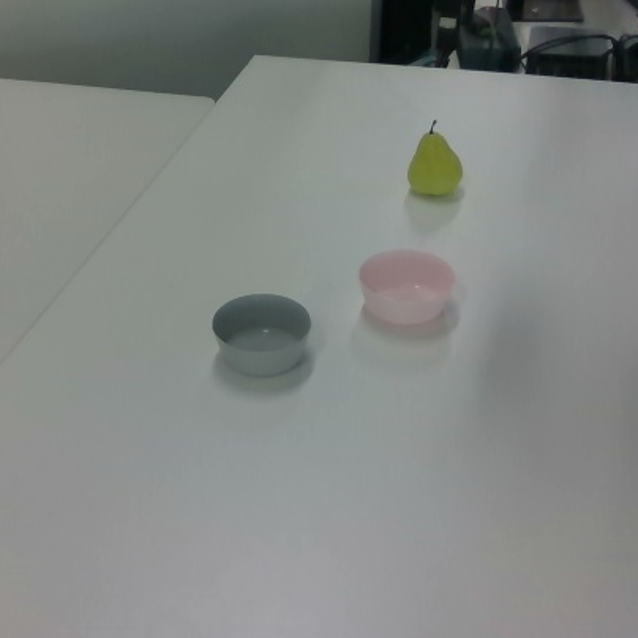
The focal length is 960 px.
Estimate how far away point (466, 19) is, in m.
1.092
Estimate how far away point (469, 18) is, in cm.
109.0
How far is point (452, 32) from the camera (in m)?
1.007
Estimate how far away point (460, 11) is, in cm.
98.2
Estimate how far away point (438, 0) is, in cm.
98.0
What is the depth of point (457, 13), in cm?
97.8
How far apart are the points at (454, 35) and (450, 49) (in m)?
0.015
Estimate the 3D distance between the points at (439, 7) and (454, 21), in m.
0.027
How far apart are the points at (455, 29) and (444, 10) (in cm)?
3.7
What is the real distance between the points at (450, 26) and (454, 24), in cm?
0.4
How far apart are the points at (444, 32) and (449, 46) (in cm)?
1.6
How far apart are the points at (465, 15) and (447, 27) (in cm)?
9.9
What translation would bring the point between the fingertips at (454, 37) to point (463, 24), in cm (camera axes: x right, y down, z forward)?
1.9, -2.3, 3.1
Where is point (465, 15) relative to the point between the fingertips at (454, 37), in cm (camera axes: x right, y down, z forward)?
1.9, -3.2, 2.5
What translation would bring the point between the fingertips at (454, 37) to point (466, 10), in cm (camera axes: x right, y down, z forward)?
2.0, -3.7, 2.1
